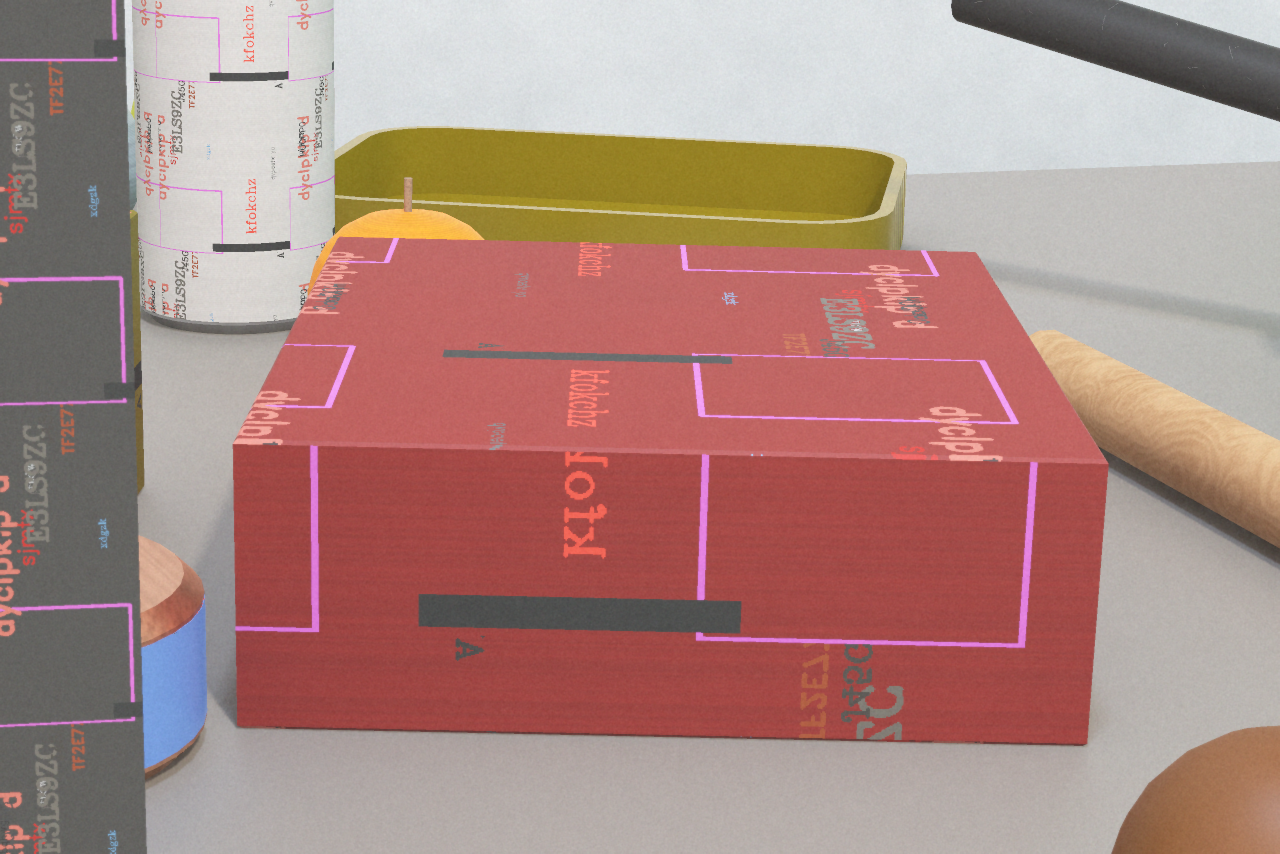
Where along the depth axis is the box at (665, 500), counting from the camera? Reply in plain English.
In camera coordinates, the box at (665, 500) has a depth of 53.8 centimetres.

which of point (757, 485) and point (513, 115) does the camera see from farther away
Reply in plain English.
Between point (757, 485) and point (513, 115), the greater distance from the camera belongs to point (513, 115).

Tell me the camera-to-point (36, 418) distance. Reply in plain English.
Point (36, 418) is at a depth of 39.6 centimetres.

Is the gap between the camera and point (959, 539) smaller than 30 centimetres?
No

